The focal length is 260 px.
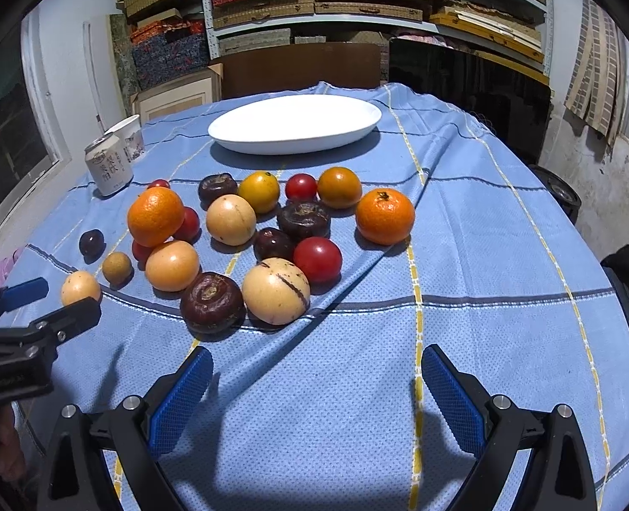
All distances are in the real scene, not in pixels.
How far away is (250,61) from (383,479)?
1556 millimetres

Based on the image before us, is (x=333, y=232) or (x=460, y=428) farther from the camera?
(x=333, y=232)

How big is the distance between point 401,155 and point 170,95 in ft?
4.899

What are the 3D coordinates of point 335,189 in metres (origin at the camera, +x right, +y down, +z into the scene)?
(0.017, -0.055, 0.211)

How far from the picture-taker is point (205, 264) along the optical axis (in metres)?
0.195

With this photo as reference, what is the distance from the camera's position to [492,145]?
32.4cm

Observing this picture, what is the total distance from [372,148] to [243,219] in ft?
0.721

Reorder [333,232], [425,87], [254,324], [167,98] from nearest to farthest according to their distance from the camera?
[254,324] < [333,232] < [167,98] < [425,87]

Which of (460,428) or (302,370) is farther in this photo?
(302,370)

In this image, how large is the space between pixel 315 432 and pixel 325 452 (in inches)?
0.49

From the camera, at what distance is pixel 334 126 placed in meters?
0.376

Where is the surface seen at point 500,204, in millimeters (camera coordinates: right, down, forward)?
(204, -61, 229)

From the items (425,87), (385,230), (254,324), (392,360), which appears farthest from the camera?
(425,87)

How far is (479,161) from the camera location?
0.290 m

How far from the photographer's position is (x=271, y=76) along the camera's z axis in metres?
1.124

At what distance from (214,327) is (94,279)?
141 millimetres

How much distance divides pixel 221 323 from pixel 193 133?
1.468 feet

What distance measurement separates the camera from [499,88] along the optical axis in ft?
4.621

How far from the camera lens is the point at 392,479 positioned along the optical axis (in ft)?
0.285

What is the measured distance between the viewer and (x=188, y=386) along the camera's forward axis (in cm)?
8.1

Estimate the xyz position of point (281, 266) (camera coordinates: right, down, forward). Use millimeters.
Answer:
(-19, 6, 147)

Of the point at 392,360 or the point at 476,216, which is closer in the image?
the point at 392,360

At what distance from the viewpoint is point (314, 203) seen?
0.206 meters
